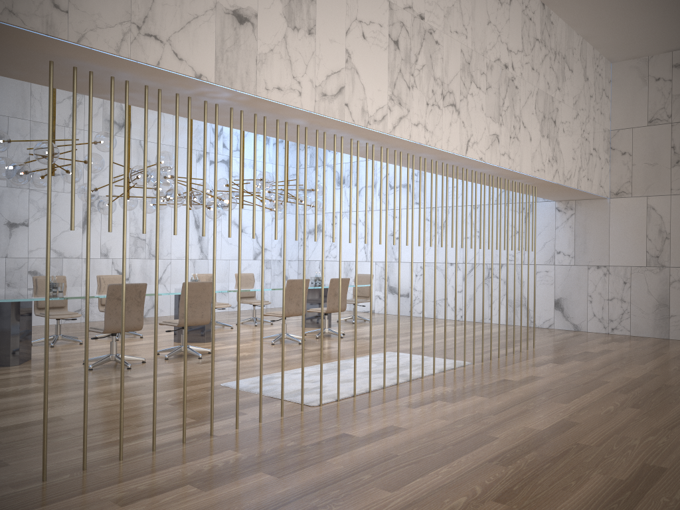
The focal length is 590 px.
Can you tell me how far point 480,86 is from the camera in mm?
6948

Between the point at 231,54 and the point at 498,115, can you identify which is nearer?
the point at 231,54

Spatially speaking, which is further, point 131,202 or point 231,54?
point 131,202

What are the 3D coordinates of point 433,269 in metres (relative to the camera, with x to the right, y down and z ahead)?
(2.10, 0.34, 13.28)

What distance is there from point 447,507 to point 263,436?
1.64m

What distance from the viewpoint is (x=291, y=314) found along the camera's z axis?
903 cm

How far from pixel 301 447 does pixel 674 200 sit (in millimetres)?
8874

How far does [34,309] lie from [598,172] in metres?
9.47

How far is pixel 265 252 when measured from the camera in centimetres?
1513

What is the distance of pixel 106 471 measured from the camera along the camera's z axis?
3.59 metres

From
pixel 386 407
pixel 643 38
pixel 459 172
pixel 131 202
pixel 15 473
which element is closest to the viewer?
pixel 15 473

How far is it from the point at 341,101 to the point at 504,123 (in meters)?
3.20

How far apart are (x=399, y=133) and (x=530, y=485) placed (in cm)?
341

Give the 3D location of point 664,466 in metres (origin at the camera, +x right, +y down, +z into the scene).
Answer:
(2.11, 1.37, 3.82)

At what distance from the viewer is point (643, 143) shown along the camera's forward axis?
1050 cm

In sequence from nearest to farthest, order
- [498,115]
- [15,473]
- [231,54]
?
[15,473]
[231,54]
[498,115]

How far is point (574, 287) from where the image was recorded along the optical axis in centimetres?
1126

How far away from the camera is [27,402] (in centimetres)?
525

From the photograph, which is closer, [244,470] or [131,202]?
[244,470]

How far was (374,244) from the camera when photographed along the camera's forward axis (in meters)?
14.4

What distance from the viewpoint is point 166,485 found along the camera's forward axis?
133 inches

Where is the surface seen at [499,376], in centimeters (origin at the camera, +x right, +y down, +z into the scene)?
(182, 139, 673)

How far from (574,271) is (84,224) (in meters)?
9.52
